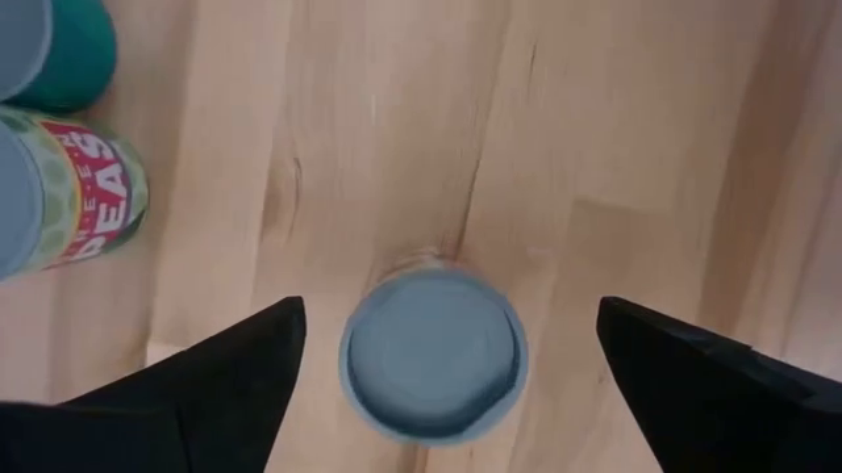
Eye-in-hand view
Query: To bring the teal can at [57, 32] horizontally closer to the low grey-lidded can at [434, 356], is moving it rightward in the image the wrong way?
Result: no
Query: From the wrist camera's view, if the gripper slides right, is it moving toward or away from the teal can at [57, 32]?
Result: away from
